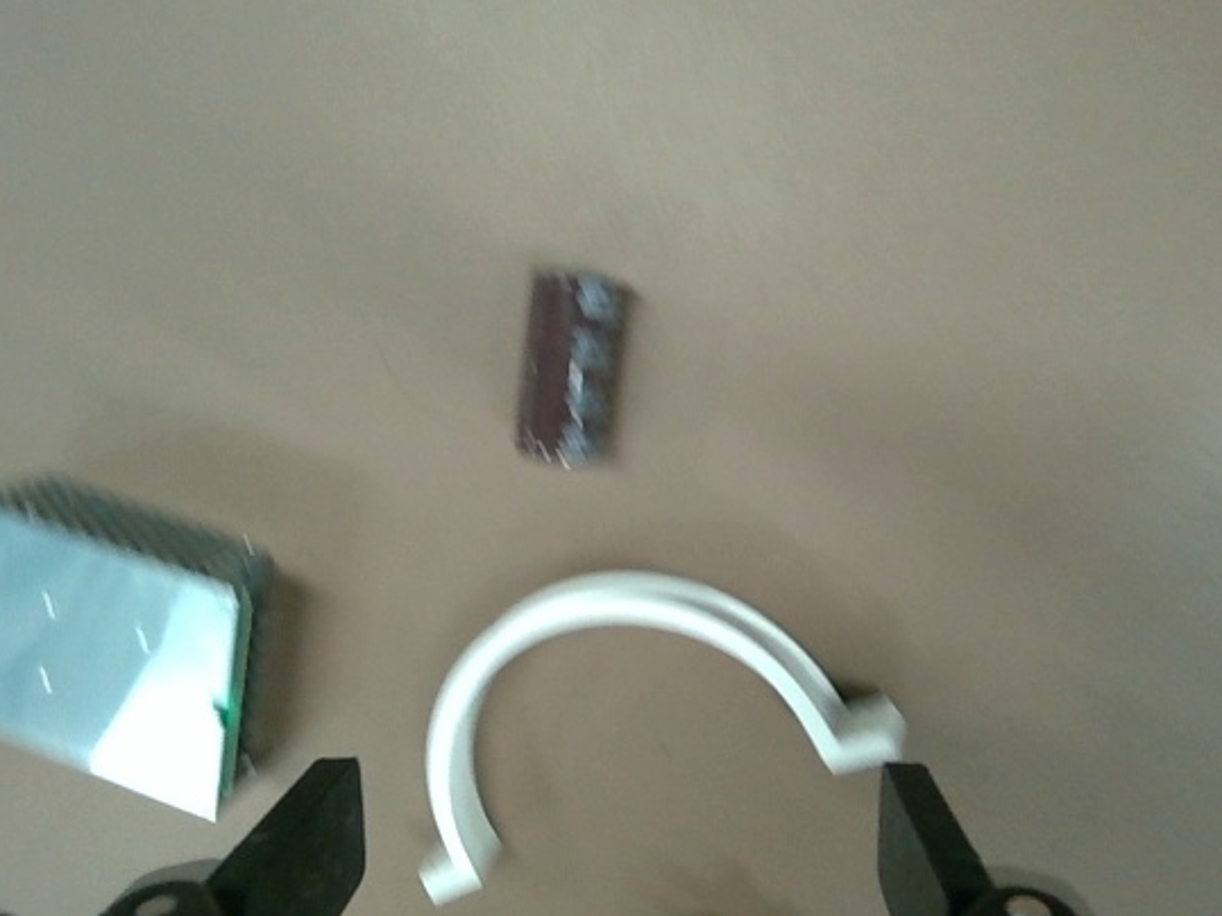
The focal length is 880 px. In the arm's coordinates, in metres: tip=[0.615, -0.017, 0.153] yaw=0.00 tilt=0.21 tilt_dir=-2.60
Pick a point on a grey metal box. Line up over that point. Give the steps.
Grey metal box: pixel (91, 663)
Spot straight below the gripper: (727, 562)
Offset right in the image ≈ -0.244 m
Offset up in the image ≈ -0.040 m
Image right, in the arm's axes = (cos(yaw), sin(yaw)) = (cos(0.00), sin(0.00)) = (1.000, 0.000)
Image up, in the arm's axes = (-sin(yaw), cos(yaw)) = (0.000, 1.000)
Move = offset right · image right + offset up · image up = -0.244 · (1.000, 0.000) + (-0.040) · (0.000, 1.000) = (-0.244, -0.040) m
Target = tip + move = (0.615, -0.017) + (-0.244, -0.040) = (0.371, -0.057) m
Length of the move = √((-0.244)² + (-0.040)²) = 0.247 m
Lined up already (within 0.02 m)? 0.247 ≥ 0.02, so no
